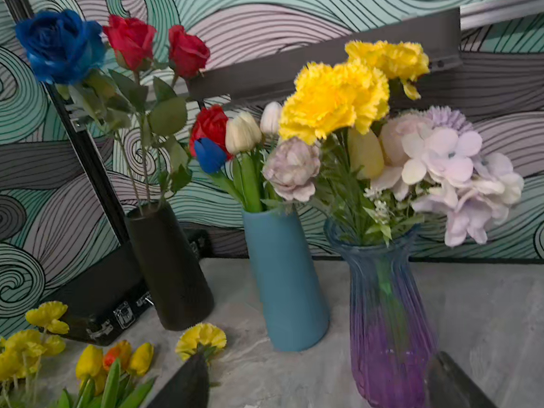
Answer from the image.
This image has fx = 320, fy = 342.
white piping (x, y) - No white piping in this image
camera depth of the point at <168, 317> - 60.9 centimeters
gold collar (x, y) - No gold collar visible
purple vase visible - Y
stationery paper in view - N
